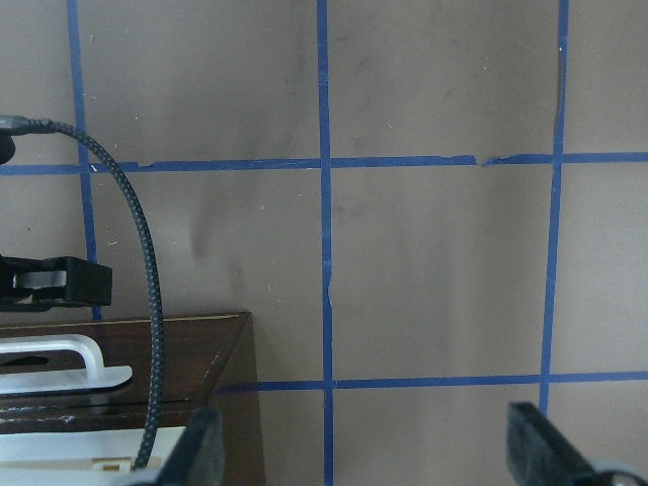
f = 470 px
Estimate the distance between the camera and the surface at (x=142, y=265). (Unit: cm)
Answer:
49.3
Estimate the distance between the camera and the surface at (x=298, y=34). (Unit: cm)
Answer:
46.0
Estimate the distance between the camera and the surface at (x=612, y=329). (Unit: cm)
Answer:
51.2
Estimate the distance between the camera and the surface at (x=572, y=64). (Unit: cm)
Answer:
46.8
